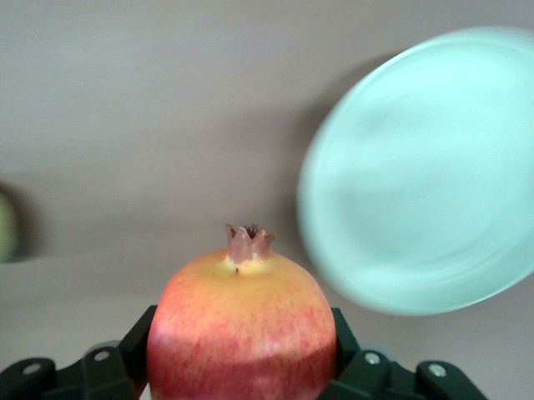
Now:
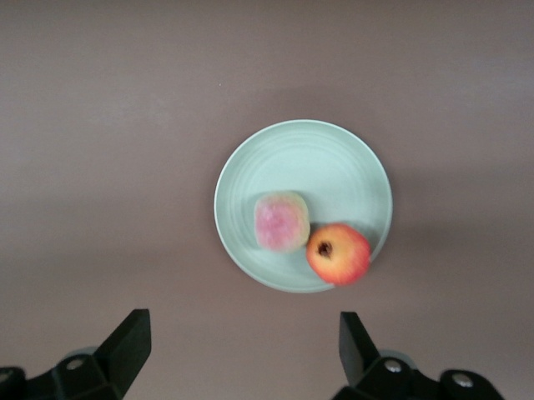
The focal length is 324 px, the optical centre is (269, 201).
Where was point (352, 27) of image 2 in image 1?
out of view
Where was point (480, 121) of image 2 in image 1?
out of view
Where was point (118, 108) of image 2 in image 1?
[107, 26]
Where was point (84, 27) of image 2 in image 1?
out of view
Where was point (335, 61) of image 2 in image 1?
out of view
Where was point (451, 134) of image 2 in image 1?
out of view
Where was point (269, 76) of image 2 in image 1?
out of view
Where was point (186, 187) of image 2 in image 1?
[241, 169]
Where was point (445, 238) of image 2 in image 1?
out of view
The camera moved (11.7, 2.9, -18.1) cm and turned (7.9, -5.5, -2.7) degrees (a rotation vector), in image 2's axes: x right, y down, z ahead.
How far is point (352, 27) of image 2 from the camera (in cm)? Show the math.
Same point in image 1: out of view, so can't triangulate
Estimated depth ≈ 39.4 cm
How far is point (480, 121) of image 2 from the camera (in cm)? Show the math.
Same point in image 1: out of view, so can't triangulate
Estimated depth ≈ 40.3 cm
